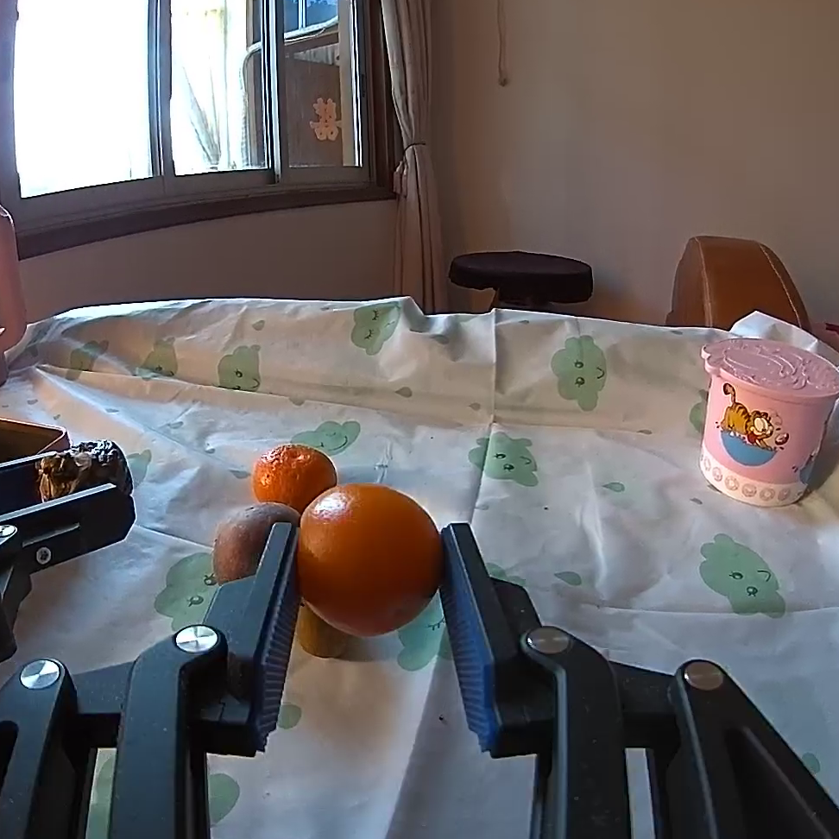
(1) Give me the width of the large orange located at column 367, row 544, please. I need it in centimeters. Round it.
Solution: 3 centimetres
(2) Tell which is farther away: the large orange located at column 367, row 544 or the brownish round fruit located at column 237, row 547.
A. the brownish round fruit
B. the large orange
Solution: A
